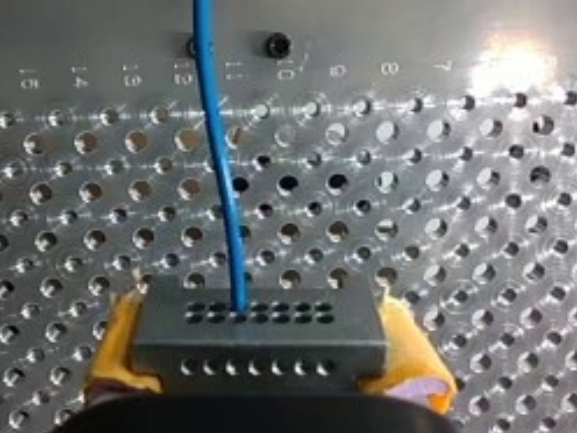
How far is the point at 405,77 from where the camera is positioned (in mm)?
276

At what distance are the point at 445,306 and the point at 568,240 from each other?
5.6cm

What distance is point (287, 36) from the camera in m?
0.27

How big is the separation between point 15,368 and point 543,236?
230mm

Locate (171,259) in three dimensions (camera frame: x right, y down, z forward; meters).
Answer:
(-0.049, 0.018, 0.292)

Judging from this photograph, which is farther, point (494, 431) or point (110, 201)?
point (494, 431)

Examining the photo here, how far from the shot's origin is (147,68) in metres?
0.27

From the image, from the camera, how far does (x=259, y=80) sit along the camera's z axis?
273 millimetres

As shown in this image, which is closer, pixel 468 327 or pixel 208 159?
pixel 208 159

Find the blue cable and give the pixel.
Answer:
(219,131)

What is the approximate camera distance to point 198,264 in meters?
0.29

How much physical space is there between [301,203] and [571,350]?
132 mm

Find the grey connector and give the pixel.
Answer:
[259,324]

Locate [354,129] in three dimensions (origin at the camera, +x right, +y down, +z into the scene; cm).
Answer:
(2.6, -3.5, 28.0)

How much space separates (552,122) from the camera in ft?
0.93

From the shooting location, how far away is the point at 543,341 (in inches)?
12.01

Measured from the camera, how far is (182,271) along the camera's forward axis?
29.0 centimetres

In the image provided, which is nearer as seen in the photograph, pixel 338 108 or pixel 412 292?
pixel 338 108

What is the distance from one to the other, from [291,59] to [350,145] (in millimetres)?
41
